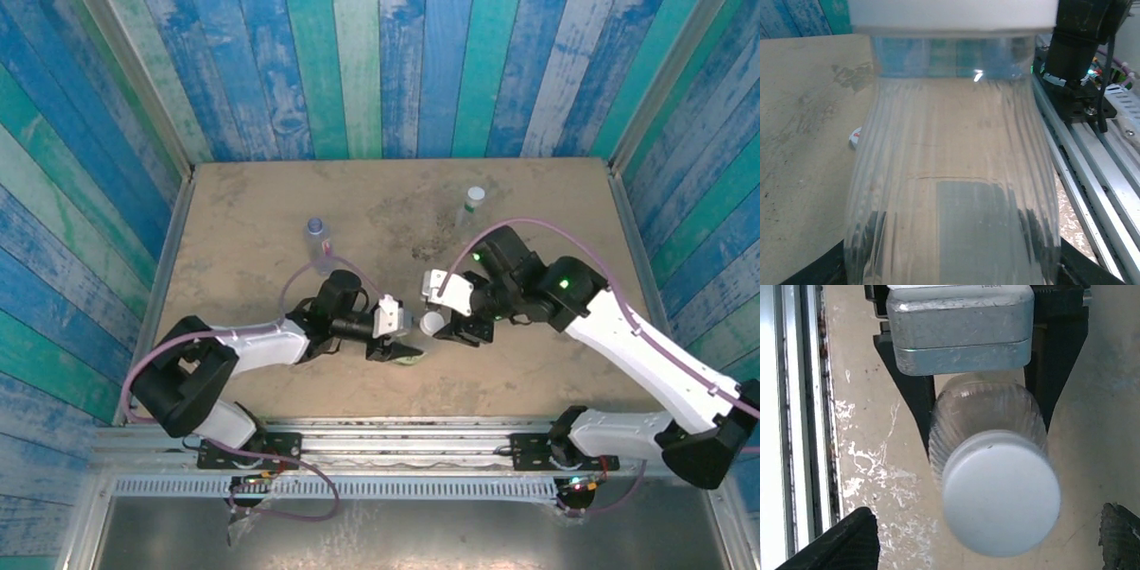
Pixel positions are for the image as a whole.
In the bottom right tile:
### Tell me how far into the scene the metal rail at 766,411 sits, measured from the camera. (in inches) Tell me briefly.
Depth: 12.5 in.

### Tell me how far into the scene the white cap at 1000,496 sits, measured from the camera. (in inches) Tell me briefly.
Depth: 4.6 in.

### Estimate the white cap at 1000,496's real width, not how big it looks in the image. (in inches) Tell me briefly.
My estimate is 1.5 in.

